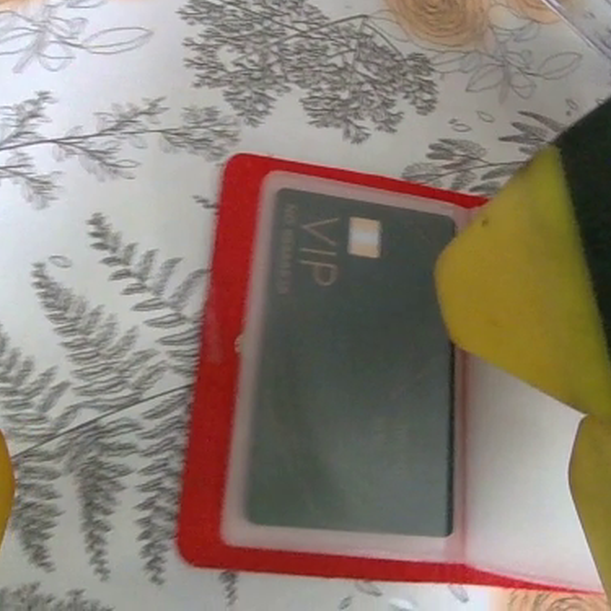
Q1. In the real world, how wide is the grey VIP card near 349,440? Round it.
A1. approx. 5 centimetres

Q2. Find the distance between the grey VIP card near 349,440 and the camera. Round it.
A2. approx. 16 centimetres

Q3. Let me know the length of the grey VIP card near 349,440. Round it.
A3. approx. 9 centimetres

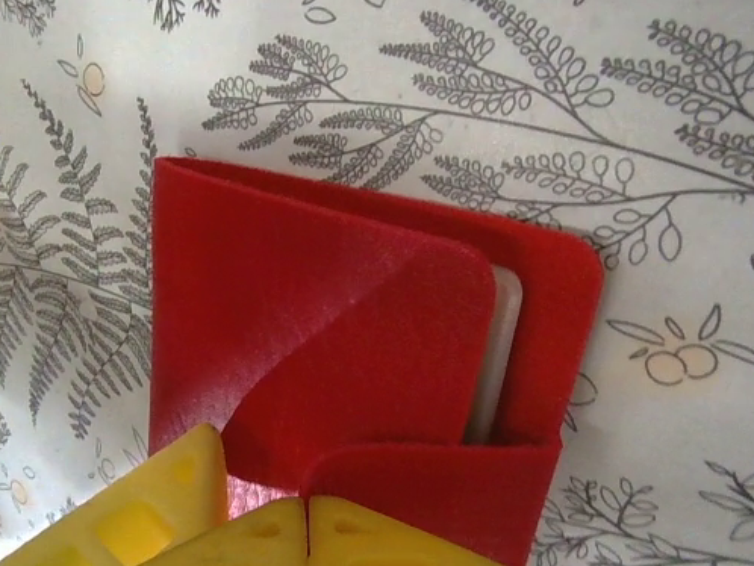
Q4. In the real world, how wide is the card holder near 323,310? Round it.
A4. approx. 5 centimetres

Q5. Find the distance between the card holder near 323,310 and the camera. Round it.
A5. approx. 10 centimetres

